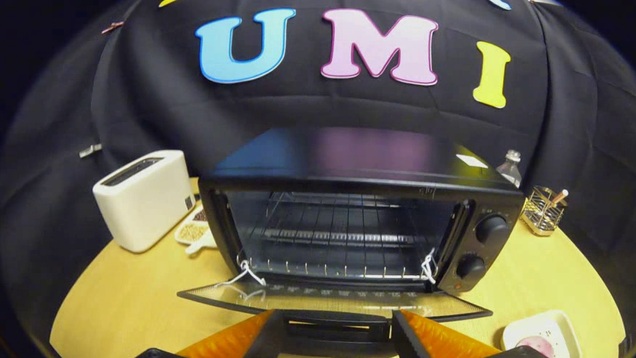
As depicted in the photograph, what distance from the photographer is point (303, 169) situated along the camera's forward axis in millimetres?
210

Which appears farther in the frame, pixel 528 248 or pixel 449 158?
pixel 528 248

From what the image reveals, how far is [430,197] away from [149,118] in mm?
912

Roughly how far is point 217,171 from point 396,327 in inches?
8.16

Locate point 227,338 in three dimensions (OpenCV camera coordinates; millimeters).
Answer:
(-48, 87, 86)

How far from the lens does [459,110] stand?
2.114ft

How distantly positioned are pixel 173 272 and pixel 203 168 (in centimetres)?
53.7

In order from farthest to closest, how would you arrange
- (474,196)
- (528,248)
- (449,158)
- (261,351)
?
(528,248)
(449,158)
(474,196)
(261,351)

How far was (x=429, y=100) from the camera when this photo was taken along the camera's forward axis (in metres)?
0.642

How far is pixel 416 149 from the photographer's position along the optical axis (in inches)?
10.90

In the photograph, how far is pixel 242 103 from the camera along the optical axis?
0.681m

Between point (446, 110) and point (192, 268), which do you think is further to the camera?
point (446, 110)

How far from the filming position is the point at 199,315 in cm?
23.8

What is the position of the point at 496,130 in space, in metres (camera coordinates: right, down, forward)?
(0.617, -0.234, 0.656)

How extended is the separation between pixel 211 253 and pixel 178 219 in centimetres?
15.5

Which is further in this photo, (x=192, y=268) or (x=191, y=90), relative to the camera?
(x=191, y=90)

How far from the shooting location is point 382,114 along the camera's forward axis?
673 millimetres

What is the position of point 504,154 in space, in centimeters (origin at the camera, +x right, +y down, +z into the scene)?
(68.4, -14.5, 69.1)

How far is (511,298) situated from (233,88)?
0.884 m

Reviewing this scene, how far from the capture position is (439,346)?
70 millimetres

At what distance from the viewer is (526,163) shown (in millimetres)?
696

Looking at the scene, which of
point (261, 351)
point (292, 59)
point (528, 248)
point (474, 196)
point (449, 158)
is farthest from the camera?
point (292, 59)

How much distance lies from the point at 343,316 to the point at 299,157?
17.3 centimetres
